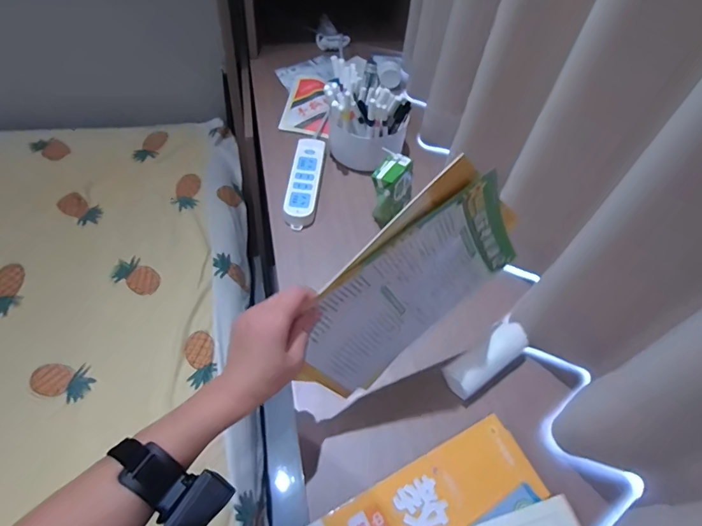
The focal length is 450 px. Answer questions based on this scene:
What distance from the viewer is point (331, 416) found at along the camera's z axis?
59.1 cm

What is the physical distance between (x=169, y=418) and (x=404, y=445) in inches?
11.78

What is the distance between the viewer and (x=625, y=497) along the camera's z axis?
1.795 feet

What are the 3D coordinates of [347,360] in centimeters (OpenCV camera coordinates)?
(-0.4, 11.6, 53.8)

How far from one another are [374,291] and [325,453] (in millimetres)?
223

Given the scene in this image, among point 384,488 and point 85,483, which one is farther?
point 384,488

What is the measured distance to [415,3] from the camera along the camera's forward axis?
0.916 m

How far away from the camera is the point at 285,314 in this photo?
42.3 cm

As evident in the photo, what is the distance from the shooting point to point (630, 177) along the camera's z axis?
17.07 inches

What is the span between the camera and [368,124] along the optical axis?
0.771 metres

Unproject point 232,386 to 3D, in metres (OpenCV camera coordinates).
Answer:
(-0.107, 0.112, 0.412)

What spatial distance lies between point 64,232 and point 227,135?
0.544 meters

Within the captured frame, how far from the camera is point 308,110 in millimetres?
936

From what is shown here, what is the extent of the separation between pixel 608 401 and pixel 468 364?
16.5 cm

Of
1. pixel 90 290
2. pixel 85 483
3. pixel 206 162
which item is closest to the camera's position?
pixel 85 483

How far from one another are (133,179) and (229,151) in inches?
11.35

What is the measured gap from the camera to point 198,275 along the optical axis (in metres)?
1.139

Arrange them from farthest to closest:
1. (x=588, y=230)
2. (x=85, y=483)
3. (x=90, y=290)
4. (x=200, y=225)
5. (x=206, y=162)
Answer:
(x=206, y=162) > (x=200, y=225) > (x=90, y=290) > (x=588, y=230) > (x=85, y=483)

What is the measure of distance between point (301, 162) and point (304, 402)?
42.8 centimetres

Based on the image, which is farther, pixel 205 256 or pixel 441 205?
pixel 205 256

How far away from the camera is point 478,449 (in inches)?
21.03

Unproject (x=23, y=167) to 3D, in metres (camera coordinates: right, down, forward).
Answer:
(-0.925, -0.269, 1.281)

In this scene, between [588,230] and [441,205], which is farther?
[588,230]
